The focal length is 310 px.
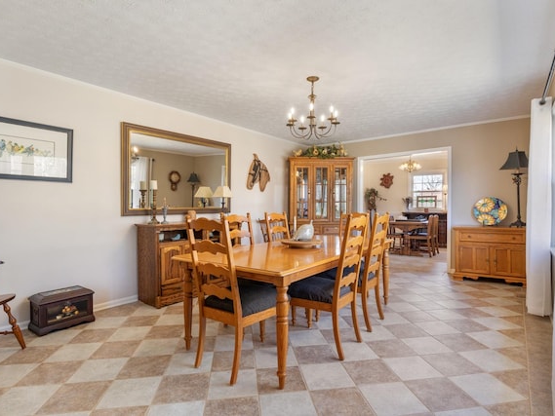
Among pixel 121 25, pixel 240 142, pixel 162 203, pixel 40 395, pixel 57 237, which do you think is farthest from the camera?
pixel 240 142

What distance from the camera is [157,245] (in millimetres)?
3432

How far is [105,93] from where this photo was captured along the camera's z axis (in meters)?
3.37

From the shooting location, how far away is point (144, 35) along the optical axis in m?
2.33

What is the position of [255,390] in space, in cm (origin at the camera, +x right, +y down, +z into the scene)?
(-13, 110, 188)

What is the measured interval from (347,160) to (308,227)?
318cm

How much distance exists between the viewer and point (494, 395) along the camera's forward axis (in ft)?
5.91

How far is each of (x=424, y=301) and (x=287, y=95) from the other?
9.24 feet

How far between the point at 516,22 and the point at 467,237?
10.3ft

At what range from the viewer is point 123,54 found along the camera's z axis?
2613mm

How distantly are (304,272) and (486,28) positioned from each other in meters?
2.13

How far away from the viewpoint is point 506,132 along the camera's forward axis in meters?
4.49

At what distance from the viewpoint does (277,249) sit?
273 cm

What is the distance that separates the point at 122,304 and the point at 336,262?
2.55 meters

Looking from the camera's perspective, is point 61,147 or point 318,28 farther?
point 61,147

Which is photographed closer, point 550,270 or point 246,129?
point 550,270

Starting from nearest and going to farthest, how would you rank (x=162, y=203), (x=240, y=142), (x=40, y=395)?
(x=40, y=395)
(x=162, y=203)
(x=240, y=142)

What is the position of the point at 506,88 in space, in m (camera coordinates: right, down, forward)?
(2.46, -1.28, 3.30)

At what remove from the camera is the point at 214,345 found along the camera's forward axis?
2497 mm

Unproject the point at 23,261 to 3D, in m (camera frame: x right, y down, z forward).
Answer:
(-2.27, 0.48, 2.85)

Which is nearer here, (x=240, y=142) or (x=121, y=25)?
(x=121, y=25)

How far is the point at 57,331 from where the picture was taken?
278 centimetres

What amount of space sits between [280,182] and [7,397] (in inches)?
180
